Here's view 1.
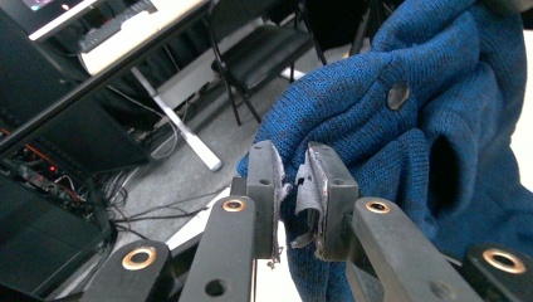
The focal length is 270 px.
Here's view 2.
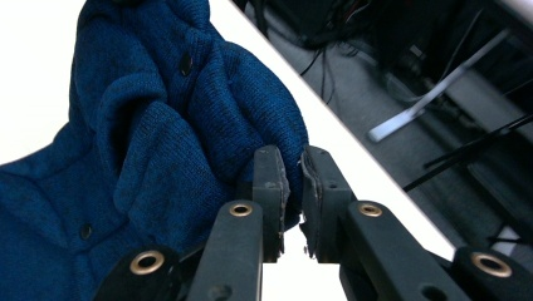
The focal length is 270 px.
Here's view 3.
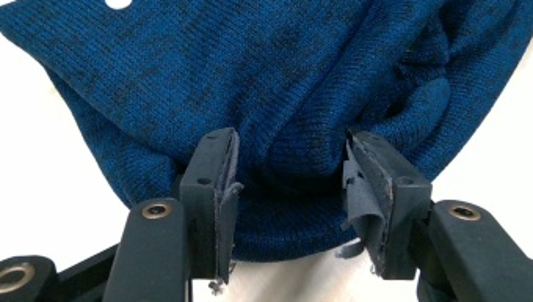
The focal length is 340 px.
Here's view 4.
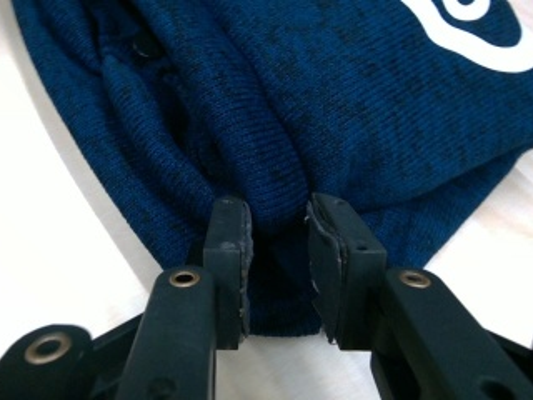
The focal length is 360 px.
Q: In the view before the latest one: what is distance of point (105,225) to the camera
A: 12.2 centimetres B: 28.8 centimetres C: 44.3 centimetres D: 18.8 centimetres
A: A
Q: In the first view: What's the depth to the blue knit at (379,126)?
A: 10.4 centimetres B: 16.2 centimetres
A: A
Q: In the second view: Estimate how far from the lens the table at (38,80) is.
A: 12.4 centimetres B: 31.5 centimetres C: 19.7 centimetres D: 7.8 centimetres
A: B
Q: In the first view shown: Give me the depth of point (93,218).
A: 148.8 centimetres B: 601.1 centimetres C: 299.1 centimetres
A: A
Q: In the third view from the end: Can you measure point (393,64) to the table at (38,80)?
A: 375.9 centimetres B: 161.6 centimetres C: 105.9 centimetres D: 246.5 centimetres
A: B
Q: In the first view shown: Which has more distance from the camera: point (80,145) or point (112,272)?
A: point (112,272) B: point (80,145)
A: B
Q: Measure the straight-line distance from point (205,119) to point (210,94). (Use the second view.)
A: 1.0 centimetres.
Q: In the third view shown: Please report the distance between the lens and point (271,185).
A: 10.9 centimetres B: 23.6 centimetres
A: A
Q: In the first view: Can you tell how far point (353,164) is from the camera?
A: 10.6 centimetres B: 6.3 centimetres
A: A
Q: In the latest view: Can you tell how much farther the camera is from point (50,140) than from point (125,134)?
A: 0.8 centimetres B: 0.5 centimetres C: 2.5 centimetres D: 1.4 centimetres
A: C
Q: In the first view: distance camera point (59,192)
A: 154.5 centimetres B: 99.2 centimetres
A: A
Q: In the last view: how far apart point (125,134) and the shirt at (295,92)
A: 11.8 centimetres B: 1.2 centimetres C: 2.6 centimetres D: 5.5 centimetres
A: D
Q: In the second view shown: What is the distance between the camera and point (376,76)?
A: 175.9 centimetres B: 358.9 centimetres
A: A
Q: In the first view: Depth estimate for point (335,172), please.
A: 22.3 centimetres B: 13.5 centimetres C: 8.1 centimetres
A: C
